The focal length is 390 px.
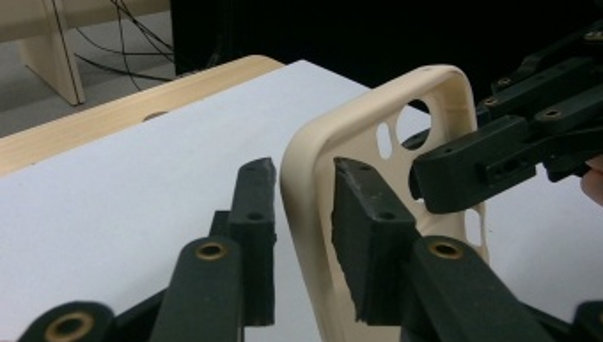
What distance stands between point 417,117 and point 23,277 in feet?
1.45

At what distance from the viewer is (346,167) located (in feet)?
0.32

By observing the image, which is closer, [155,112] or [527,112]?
[527,112]

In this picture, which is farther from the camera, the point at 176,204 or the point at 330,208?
the point at 176,204

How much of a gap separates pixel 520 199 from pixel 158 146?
0.37 metres

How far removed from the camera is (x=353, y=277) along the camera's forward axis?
0.272 ft

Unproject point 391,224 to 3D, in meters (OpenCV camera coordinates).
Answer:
(0.016, 0.010, 0.072)

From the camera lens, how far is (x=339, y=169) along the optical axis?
95 mm

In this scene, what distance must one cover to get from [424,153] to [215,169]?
0.27m

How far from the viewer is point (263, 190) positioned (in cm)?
8.9

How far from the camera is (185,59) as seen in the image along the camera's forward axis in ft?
4.95

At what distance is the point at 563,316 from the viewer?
294mm

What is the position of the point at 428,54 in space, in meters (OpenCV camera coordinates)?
(0.329, -0.307, 1.026)

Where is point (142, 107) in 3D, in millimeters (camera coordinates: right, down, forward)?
(-205, -82, 480)

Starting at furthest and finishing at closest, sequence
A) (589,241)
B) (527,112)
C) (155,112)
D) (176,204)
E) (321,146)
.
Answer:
(155,112)
(589,241)
(176,204)
(527,112)
(321,146)

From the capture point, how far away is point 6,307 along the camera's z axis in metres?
0.24

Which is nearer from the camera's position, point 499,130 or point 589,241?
point 499,130

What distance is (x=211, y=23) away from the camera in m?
1.43

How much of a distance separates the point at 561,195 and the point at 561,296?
13.6 centimetres

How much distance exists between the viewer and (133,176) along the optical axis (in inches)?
13.79

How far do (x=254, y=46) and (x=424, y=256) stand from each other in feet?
4.85

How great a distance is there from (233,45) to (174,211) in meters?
1.22

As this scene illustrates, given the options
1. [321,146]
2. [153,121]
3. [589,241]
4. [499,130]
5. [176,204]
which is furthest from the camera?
[153,121]
